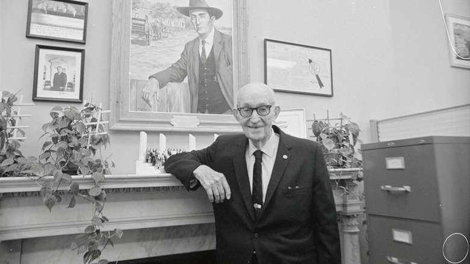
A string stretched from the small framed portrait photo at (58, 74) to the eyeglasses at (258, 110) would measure 3ft.
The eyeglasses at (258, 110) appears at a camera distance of 5ft.
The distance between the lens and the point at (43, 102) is 5ft.
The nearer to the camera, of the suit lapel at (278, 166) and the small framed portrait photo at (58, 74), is the suit lapel.
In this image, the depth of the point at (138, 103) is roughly 6ft.
